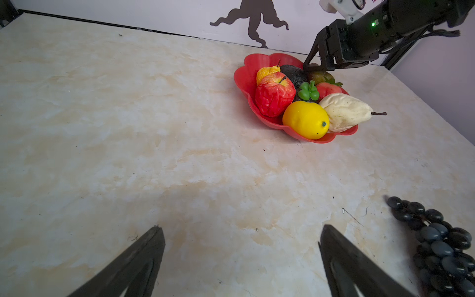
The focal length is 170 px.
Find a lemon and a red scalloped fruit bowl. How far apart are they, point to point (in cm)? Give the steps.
Lemon: pixel (305, 116), depth ≈ 26.0 cm
Red scalloped fruit bowl: pixel (256, 61), depth ≈ 37.3 cm
Difference in the image plane ≈ 14.9 cm
Depth difference = 37.3 - 26.0 = 11.3 cm
Straight-line distance = sqrt(difference in the image plane^2 + depth difference^2) = sqrt(14.9^2 + 11.3^2) = 18.7 cm
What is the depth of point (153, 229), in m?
0.089
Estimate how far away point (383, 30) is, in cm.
23.6
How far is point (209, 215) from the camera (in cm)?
20.9
